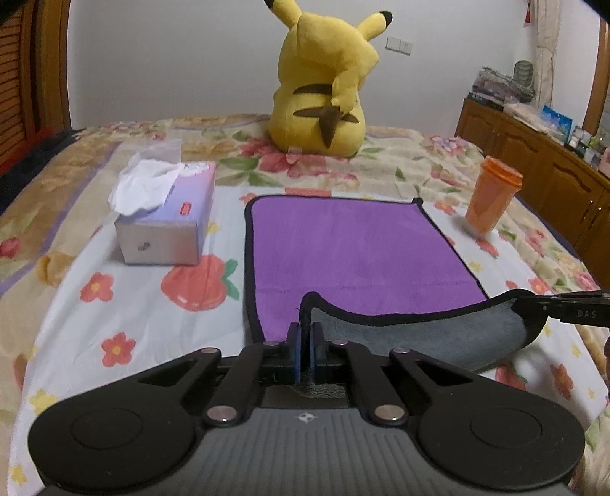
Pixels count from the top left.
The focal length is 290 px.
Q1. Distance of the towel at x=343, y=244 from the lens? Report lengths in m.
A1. 0.347

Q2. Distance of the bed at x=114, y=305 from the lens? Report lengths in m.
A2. 0.223

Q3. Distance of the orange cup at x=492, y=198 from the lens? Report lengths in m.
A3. 0.386

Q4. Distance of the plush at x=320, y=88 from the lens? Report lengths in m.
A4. 0.546

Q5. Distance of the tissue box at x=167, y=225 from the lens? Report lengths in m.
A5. 0.248

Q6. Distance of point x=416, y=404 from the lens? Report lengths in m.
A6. 0.069

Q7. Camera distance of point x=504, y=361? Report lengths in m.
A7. 0.243

